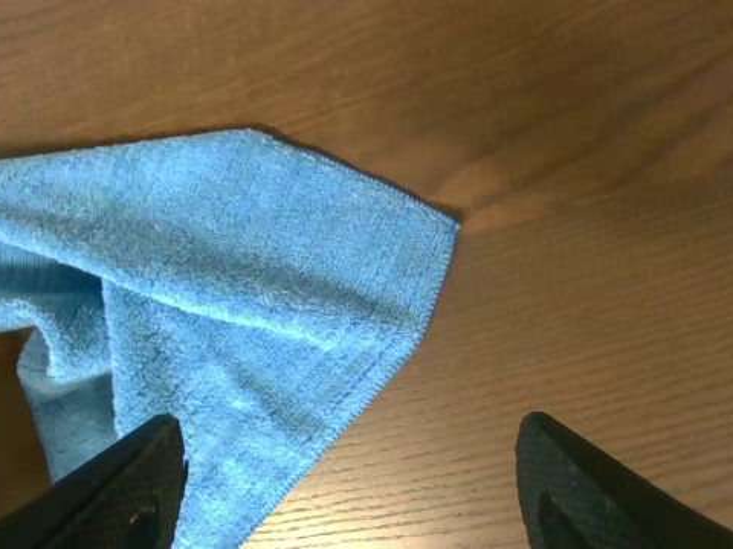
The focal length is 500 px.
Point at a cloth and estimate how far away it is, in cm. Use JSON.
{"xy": [217, 269], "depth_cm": 26.3}
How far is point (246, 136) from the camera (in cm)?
27.7
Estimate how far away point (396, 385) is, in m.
0.252
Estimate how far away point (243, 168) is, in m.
0.276
